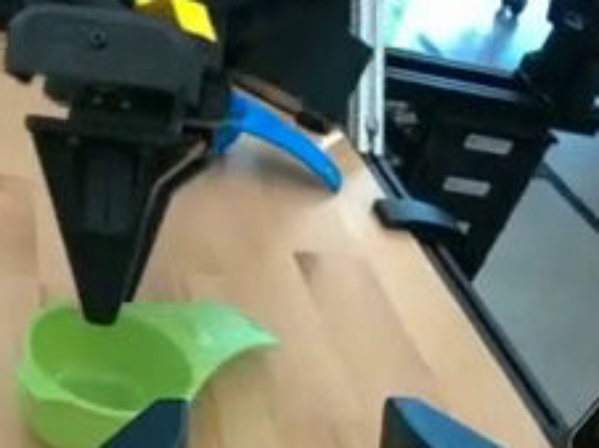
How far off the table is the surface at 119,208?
Its height is 82 millimetres.

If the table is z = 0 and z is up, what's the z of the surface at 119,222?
Its height is 78 millimetres.

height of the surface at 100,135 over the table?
It's 109 millimetres up.

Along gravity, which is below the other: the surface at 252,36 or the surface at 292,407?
It's the surface at 292,407.

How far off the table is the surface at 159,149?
Its height is 108 millimetres.

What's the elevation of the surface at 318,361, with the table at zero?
Its height is 0 millimetres.

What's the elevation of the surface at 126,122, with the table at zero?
It's 117 millimetres up.

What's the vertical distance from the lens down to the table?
The camera is at 242 millimetres.

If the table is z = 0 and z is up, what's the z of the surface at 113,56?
Its height is 148 millimetres.

